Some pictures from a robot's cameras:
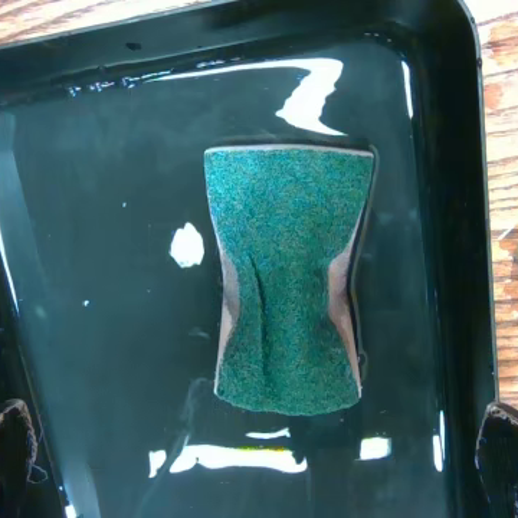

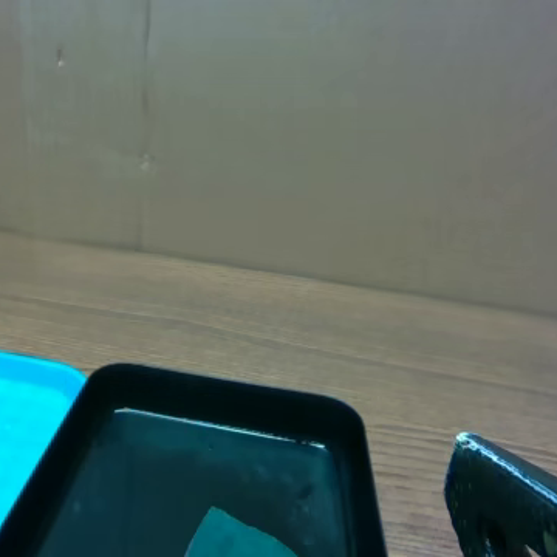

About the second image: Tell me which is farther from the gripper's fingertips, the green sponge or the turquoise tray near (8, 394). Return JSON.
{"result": "turquoise tray"}

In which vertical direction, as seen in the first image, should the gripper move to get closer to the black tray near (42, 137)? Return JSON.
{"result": "up"}

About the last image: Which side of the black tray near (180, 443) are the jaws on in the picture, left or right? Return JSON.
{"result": "right"}

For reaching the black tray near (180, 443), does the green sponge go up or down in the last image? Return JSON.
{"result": "up"}

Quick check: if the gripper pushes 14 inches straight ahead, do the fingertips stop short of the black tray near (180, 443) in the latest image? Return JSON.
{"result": false}

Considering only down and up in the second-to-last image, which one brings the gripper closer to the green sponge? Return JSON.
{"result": "up"}

